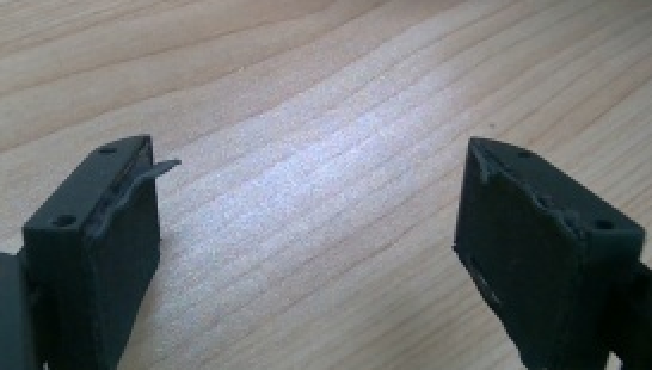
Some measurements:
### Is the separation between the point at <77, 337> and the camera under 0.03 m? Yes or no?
no

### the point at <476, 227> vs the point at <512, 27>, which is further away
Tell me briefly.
Probably the point at <512, 27>.

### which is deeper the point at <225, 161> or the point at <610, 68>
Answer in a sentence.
The point at <610, 68> lies farther out.

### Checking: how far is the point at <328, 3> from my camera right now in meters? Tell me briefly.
Depth: 0.153 m.

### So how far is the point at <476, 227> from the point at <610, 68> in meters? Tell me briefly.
Best guess: 0.109 m.

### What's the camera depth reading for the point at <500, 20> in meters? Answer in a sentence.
It's 0.170 m away.

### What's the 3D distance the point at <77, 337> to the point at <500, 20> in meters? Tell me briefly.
0.154 m or so.

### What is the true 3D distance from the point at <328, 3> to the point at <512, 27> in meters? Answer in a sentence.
It's about 0.061 m.

